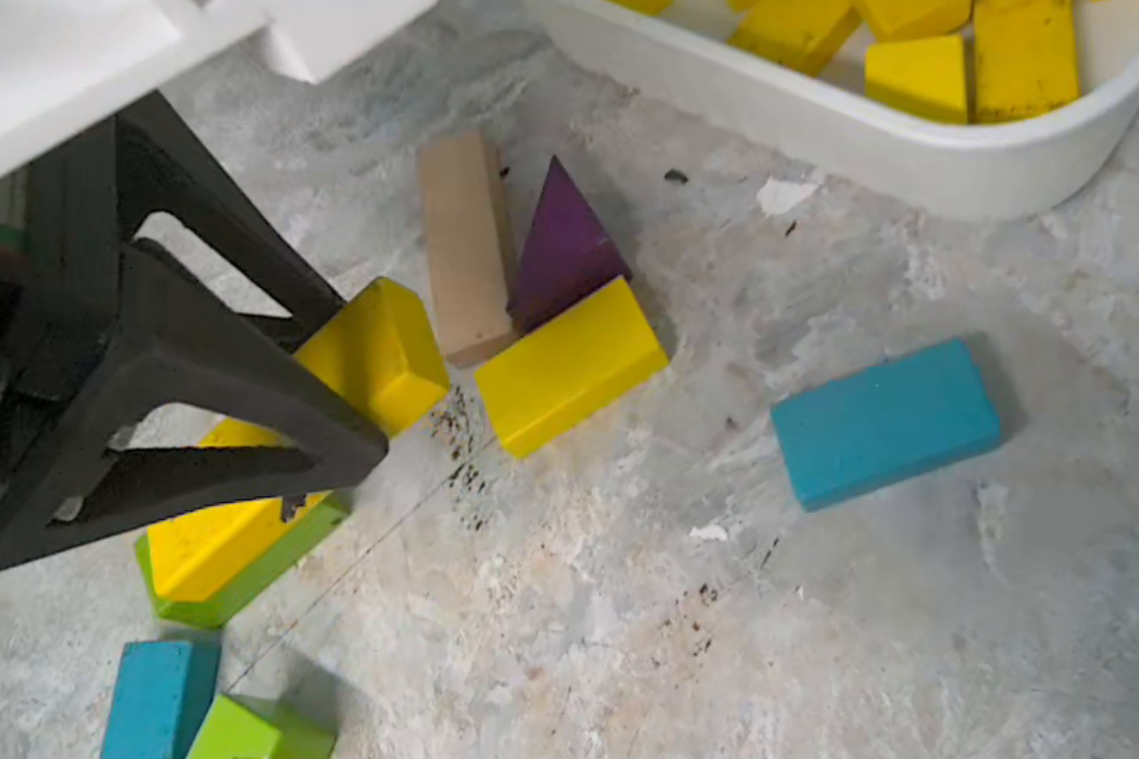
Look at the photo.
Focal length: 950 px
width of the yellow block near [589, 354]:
3.3 cm
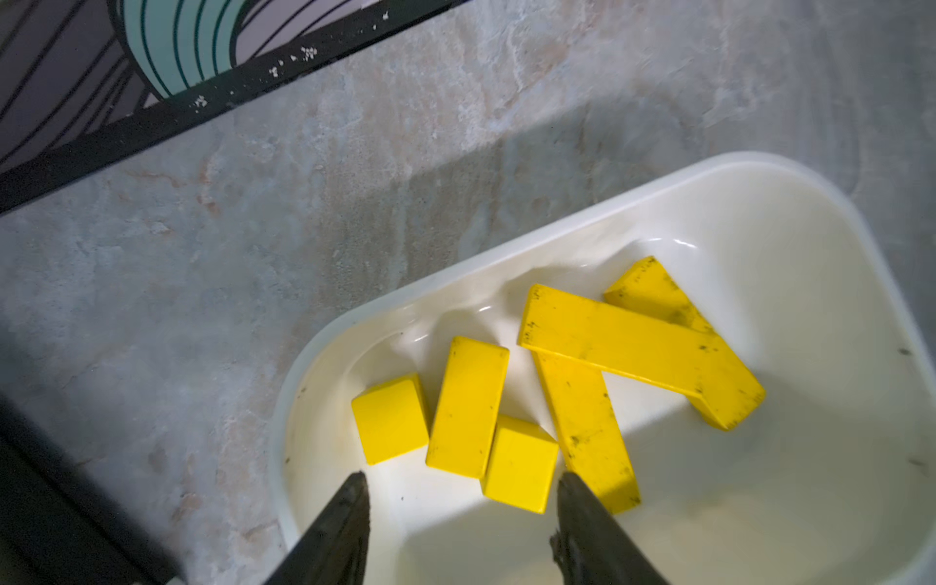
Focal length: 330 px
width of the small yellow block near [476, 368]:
2.8 cm
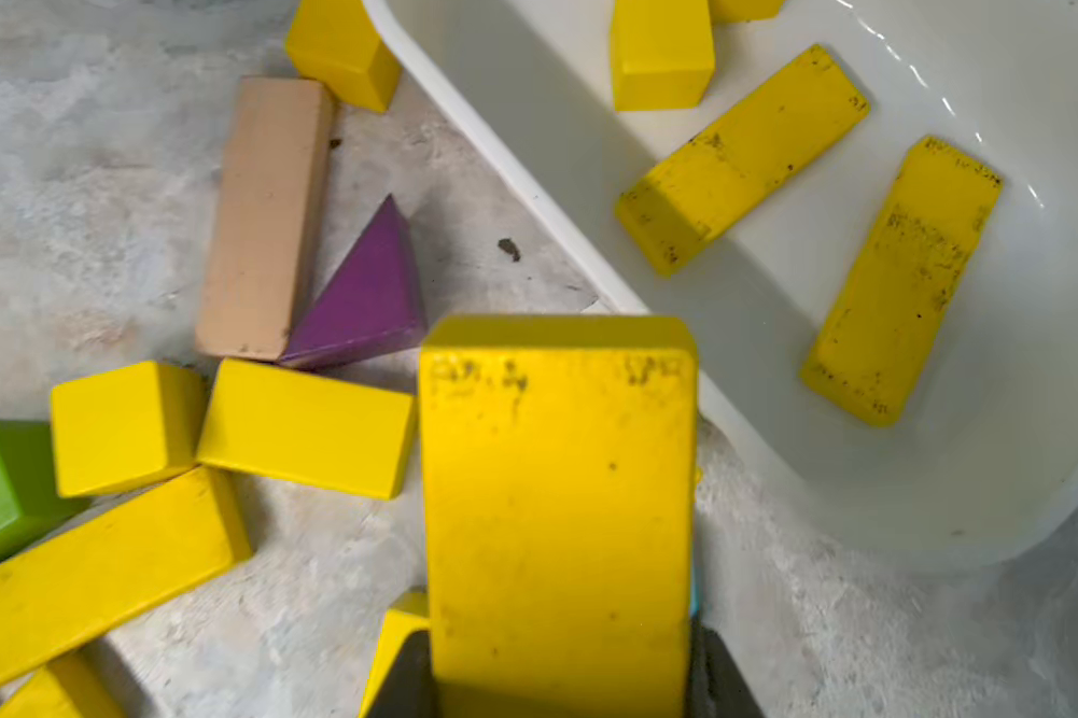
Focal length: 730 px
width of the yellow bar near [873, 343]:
3.2 cm
